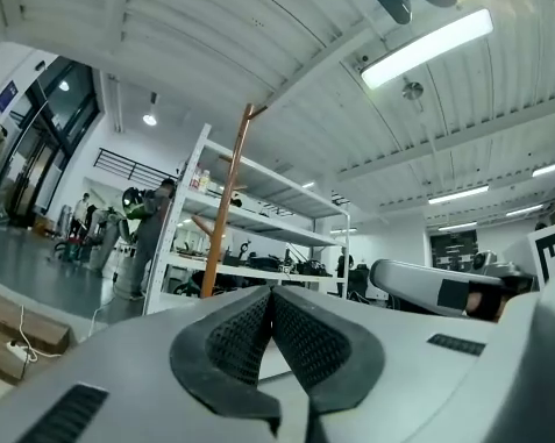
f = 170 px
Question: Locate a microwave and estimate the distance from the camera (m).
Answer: This photo doesn't show any microwave.

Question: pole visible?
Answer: Yes.

